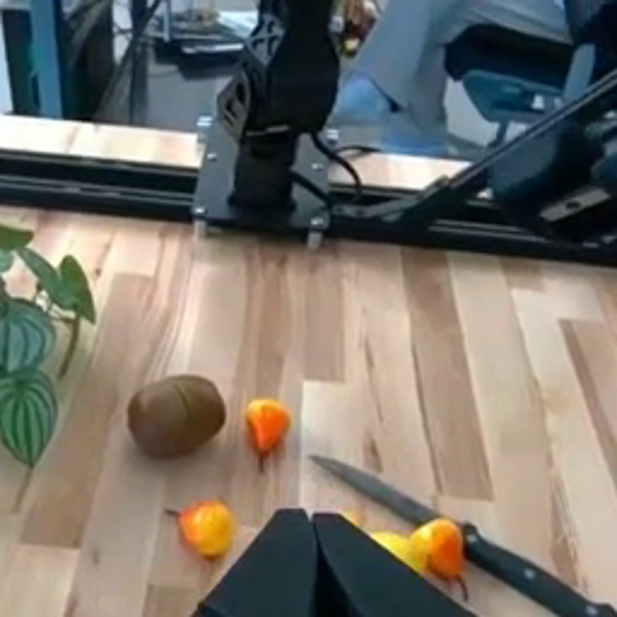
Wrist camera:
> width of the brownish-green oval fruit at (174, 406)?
Looks like 6.4 cm.
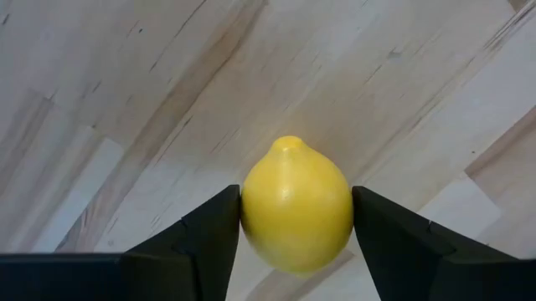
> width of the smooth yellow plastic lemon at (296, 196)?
Looks like 4.2 cm.
